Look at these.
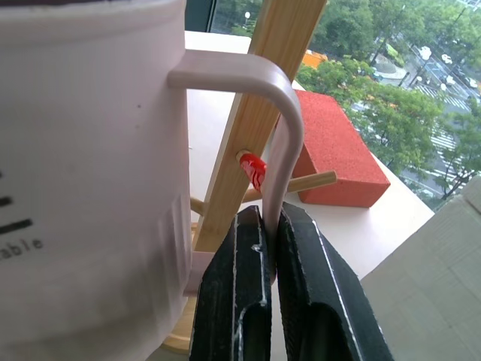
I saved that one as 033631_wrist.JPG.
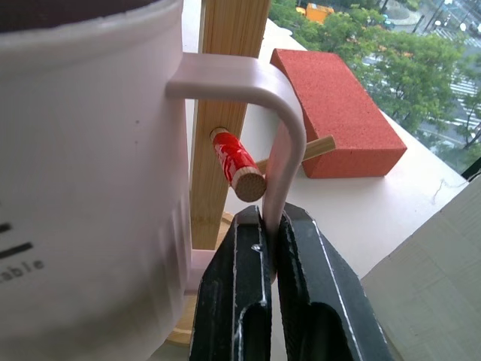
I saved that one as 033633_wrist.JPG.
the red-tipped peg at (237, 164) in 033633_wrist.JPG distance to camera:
0.083 m
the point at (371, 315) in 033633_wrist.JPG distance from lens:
0.057 m
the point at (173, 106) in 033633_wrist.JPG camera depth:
0.065 m
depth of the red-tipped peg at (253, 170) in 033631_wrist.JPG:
0.130 m
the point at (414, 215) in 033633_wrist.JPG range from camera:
0.328 m
